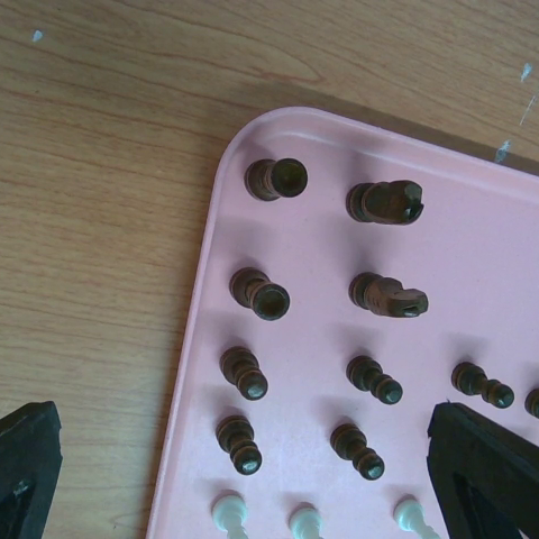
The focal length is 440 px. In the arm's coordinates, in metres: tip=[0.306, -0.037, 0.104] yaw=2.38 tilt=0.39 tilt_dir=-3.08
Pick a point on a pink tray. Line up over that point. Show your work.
Pink tray: at (504, 253)
Going straight down, the gripper lands at: (190, 331)
Error right in the picture ≈ 0.158 m
Error up in the picture ≈ 0.025 m
Picture right, in the arm's axes = (cos(yaw), sin(yaw)) = (cos(2.38), sin(2.38)) = (-0.724, 0.690)
Picture up, in the arm's axes = (-sin(yaw), cos(yaw)) = (-0.690, -0.724)
Move = error right × picture right + error up × picture up = 0.158 × (-0.724, 0.690) + 0.025 × (-0.690, -0.724) = (-0.132, 0.091) m
Target = tip + move = (0.306, -0.037) + (-0.132, 0.091) = (0.174, 0.054) m
Length of the move = √((-0.132)² + 0.091²) = 0.160 m
Lined up already (within 0.02 m)? 0.160 ≥ 0.02, so no
